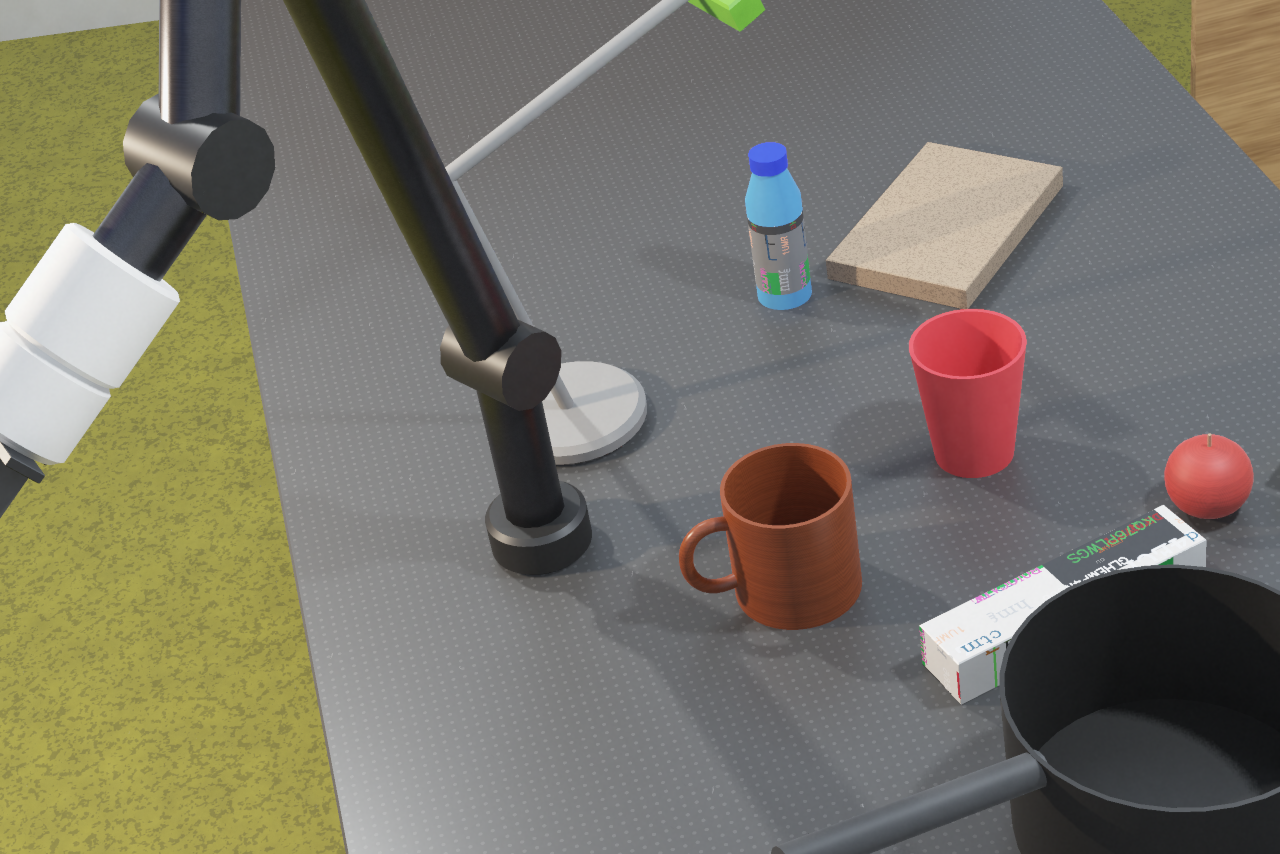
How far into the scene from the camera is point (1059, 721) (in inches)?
56.04

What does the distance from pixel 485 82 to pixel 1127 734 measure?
105.9 centimetres

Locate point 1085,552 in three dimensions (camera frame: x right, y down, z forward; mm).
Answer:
(299, 84, 1504)

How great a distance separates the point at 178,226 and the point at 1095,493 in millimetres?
712

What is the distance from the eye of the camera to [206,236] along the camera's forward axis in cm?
347.5

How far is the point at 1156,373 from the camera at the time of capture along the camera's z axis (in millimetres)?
1704

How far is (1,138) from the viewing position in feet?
12.530

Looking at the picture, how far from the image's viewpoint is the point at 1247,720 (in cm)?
141.3

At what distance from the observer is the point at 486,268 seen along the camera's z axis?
4.829 feet

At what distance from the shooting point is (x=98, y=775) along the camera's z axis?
2580 millimetres

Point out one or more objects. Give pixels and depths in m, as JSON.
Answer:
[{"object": "cup", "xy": [970, 404], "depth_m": 1.585}, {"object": "bottle", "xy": [776, 230], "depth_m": 1.789}]

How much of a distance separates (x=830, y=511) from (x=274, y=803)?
1205 mm

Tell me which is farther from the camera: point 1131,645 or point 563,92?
point 563,92

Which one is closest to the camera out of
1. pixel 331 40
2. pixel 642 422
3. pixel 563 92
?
pixel 331 40

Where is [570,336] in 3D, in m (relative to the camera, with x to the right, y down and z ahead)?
(-0.057, -0.075, 1.850)

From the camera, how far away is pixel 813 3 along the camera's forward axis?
2.239m

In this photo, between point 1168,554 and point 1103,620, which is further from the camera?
point 1168,554

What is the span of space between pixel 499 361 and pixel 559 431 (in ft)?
0.735
